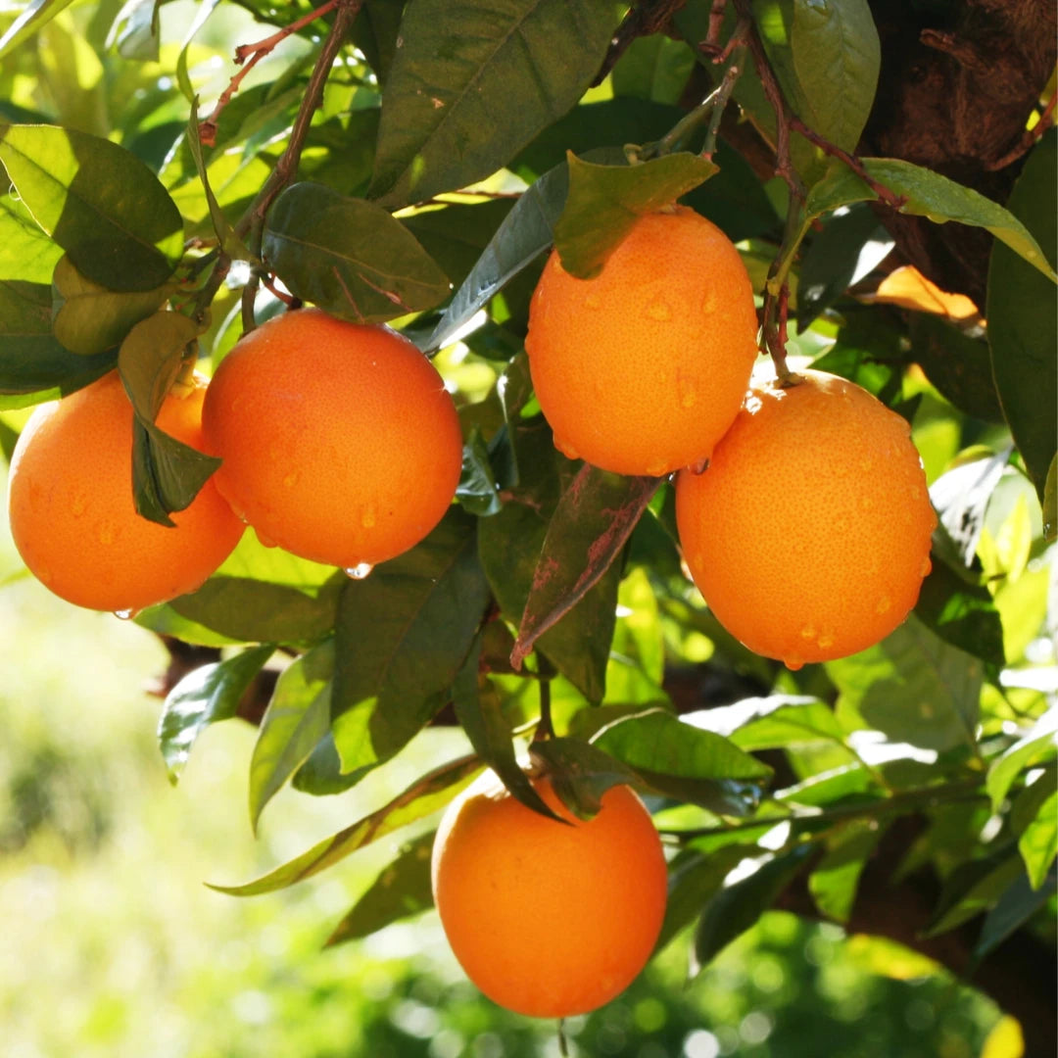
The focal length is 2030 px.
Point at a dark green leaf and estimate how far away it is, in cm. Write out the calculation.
Pixel: (406, 642)
Edge pixels: (346, 770), (464, 514)
Size in pixels = √((464 − 346)² + (770 − 514)²) = 282 px
Real size ≈ 8.8 cm
Distance = focal length × real size / size in pixels = 2030 × 8.8 / 282 = 63.3 cm
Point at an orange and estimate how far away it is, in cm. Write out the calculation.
Pixel: (809, 520)
Edge pixels: (793, 666), (827, 374)
Size in pixels = √((827 − 793)² + (666 − 374)²) = 294 px
Real size ≈ 7.5 cm
Distance = focal length × real size / size in pixels = 2030 × 7.5 / 294 = 51.8 cm
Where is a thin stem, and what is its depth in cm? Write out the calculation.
Pixel: (850, 810)
Edge pixels: (663, 833), (984, 794)
Size in pixels = √((984 − 663)² + (833 − 794)²) = 323 px
Real size ≈ 12.3 cm
Distance = focal length × real size / size in pixels = 2030 × 12.3 / 323 = 77.3 cm
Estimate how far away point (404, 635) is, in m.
0.64
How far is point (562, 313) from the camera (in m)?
0.49
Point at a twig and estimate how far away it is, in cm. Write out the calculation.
Pixel: (848, 162)
Edge pixels: (791, 118), (901, 206)
Size in pixels = √((901 − 791)² + (206 − 118)²) = 141 px
Real size ≈ 3.4 cm
Distance = focal length × real size / size in pixels = 2030 × 3.4 / 141 = 49.0 cm
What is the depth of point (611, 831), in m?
0.64
